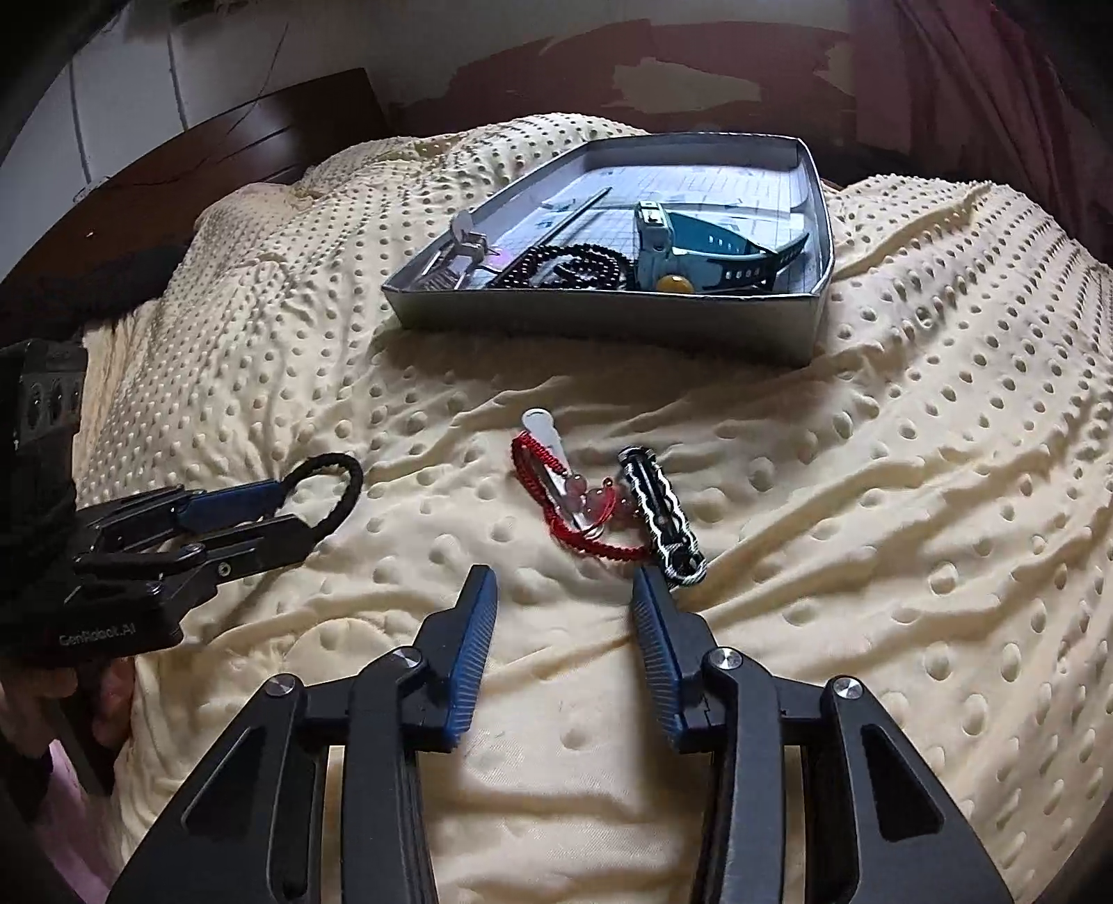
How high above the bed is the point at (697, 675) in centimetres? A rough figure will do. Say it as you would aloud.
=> two centimetres
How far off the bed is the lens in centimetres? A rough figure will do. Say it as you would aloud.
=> eleven centimetres
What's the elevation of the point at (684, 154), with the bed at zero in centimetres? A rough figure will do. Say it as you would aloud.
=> six centimetres
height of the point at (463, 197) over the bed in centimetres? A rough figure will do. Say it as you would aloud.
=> five centimetres
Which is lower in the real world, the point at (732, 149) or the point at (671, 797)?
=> the point at (671, 797)
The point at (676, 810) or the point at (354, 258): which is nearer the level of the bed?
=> the point at (676, 810)
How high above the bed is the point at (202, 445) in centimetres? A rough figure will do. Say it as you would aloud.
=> two centimetres
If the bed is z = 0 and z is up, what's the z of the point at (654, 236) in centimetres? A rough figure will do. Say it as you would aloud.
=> five centimetres
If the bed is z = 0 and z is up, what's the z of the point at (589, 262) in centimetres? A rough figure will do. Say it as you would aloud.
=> two centimetres
